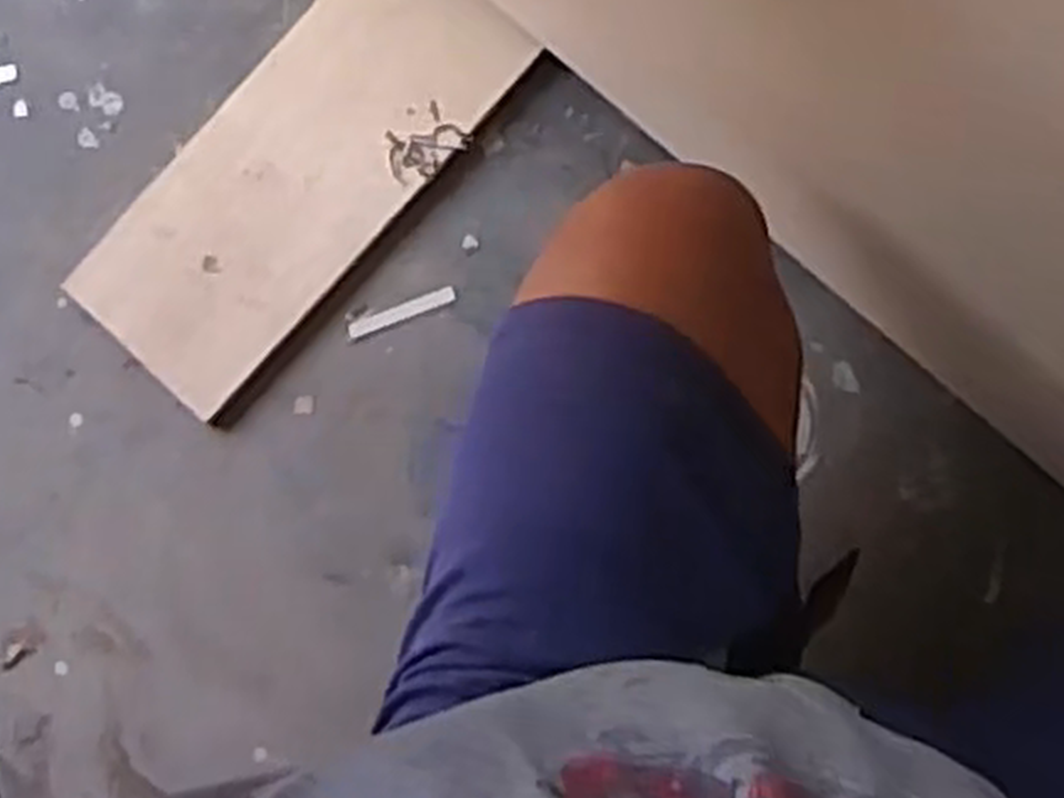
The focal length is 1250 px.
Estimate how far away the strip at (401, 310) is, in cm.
94.9
